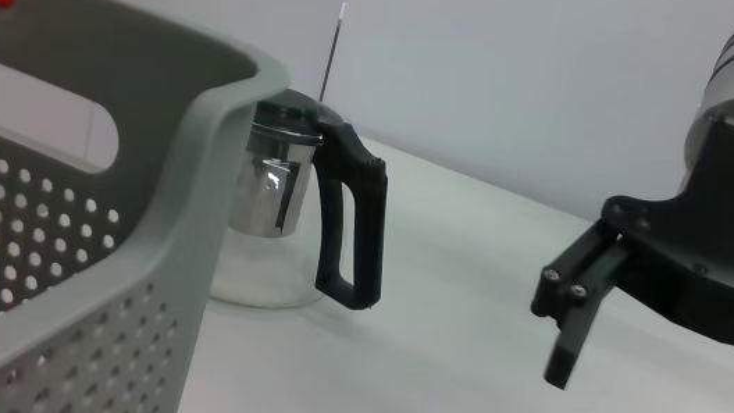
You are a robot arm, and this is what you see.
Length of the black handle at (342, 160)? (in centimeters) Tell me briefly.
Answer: Maybe 10.9 cm.
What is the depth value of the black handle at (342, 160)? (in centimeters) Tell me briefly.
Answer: The black handle at (342, 160) sits about 47.7 cm away.
